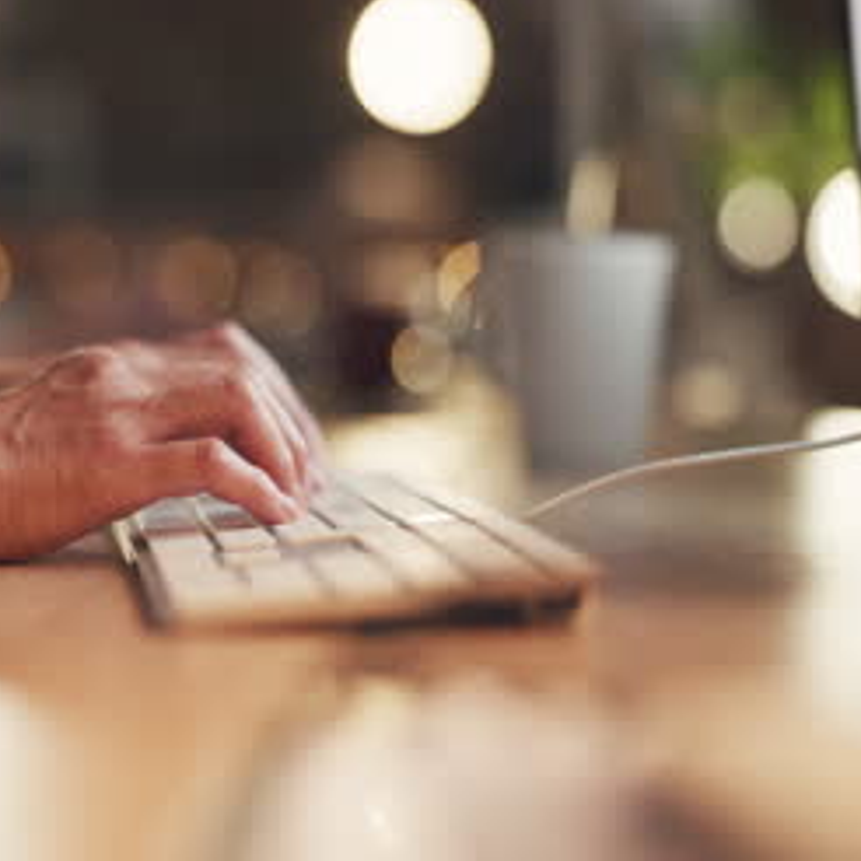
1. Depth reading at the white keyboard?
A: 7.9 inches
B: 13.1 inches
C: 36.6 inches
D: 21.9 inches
C: 36.6 inches
